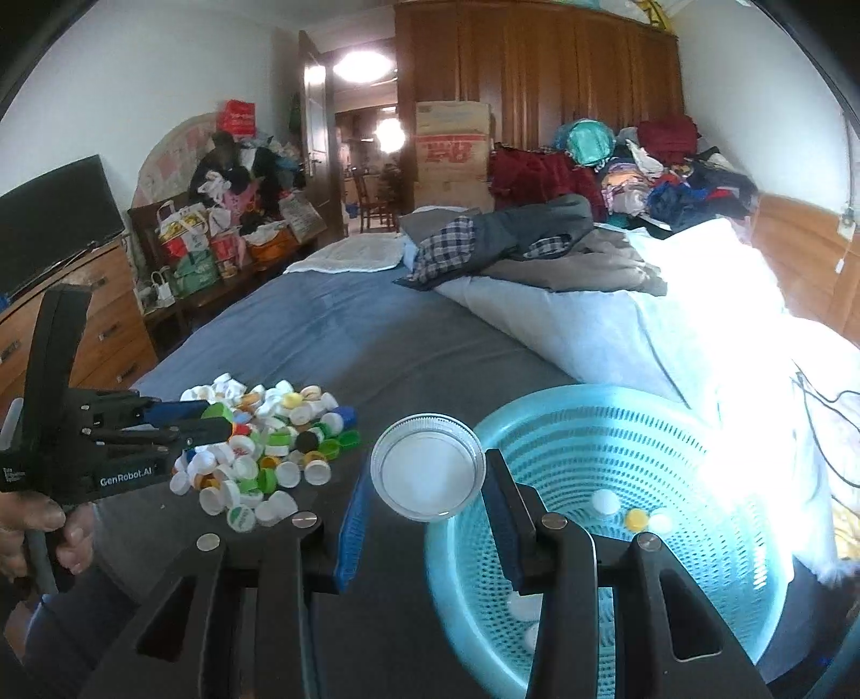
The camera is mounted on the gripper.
Q1. I'd like the distance from the camera to the large white lid at (428,468). Measure in cm. Leave out the unit.
A1. 10.7

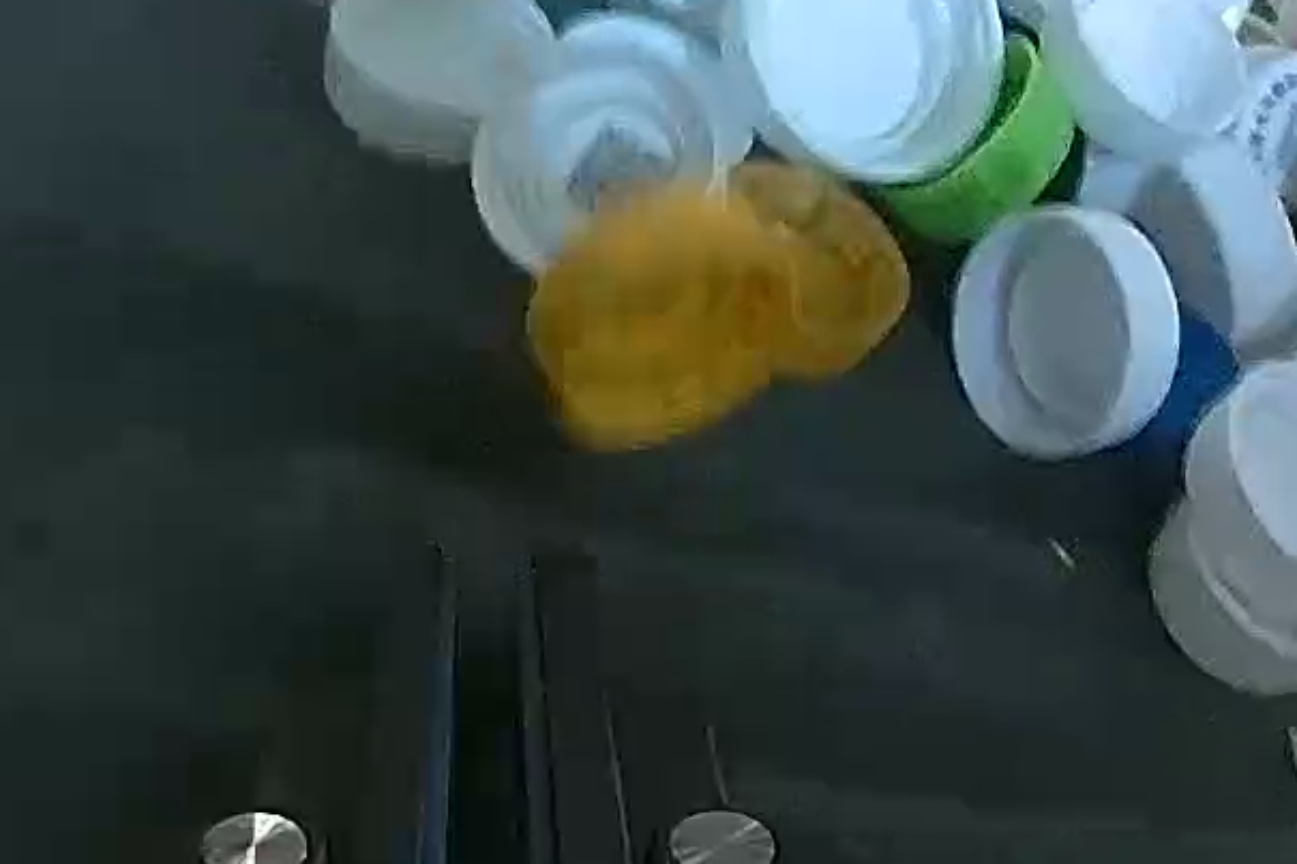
Q2. I'd like the distance from the camera to the yellow cap at (689,299). Measure in cm. Leave out the unit.
A2. 14.8

